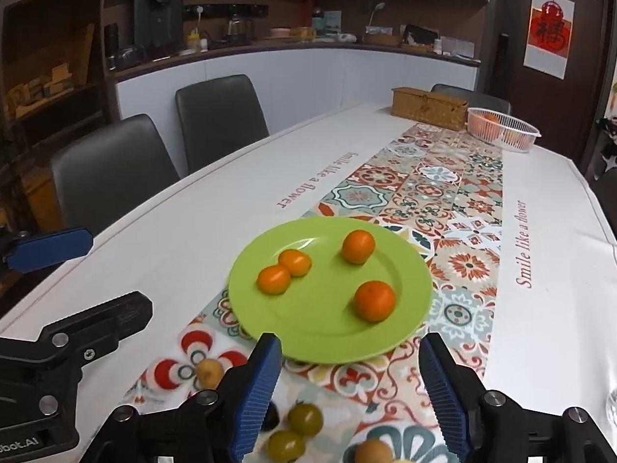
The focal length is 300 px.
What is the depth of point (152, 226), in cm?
41.3
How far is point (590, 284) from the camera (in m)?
0.36
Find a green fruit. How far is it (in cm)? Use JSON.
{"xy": [306, 418], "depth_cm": 20.0}
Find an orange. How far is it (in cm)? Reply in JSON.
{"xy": [374, 299], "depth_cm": 28.1}
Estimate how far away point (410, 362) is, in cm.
27.0
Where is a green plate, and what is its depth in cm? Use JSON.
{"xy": [314, 321], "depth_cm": 29.4}
